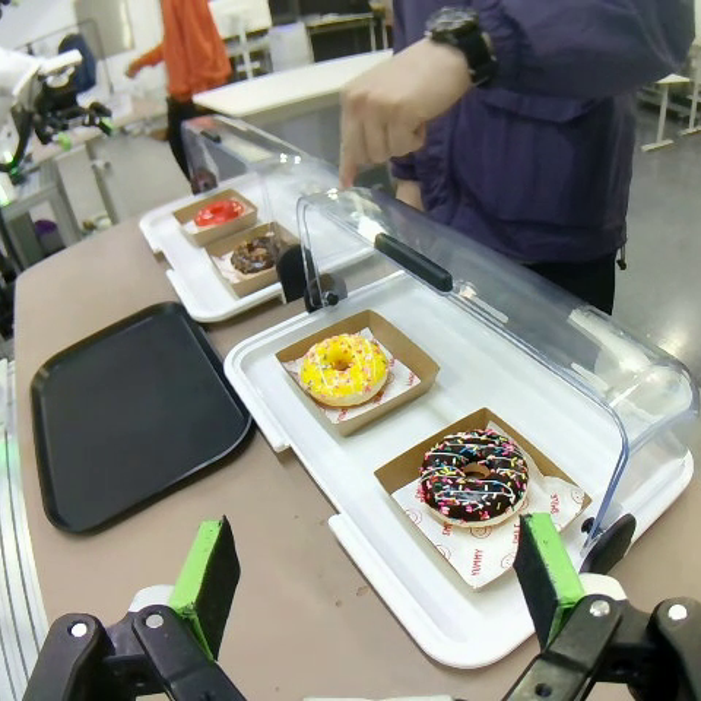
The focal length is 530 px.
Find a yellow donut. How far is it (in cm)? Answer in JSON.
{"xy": [345, 368], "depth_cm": 57.0}
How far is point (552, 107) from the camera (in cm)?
59.1
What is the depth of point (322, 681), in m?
0.34
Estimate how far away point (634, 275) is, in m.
2.15
